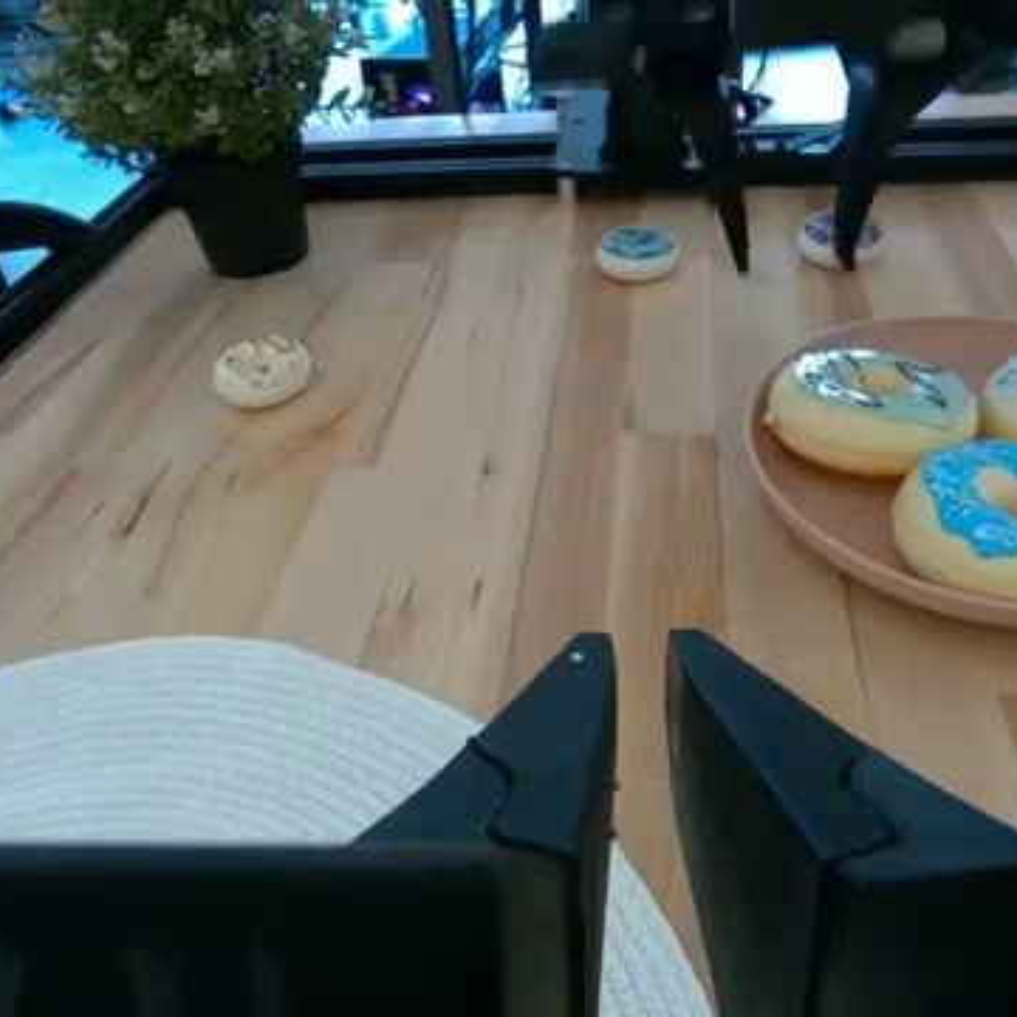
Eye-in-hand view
Q: Would the small cream donut located at (874, 408) go between two walls 20 cm apart? Answer yes or no.
A: Yes
Q: what depth is the small cream donut located at (874, 408) at
A: 35.3 cm
